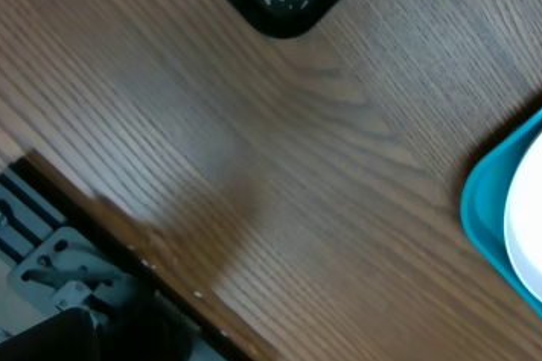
<question>In which lateral direction, left or right, does the teal tray at (494, 198) sit relative to the gripper?</question>
<answer>right</answer>
<question>Along the approach vector, what's the offset from the TCP to the teal tray at (494, 198) (cm)?</question>
<answer>23.8 cm</answer>
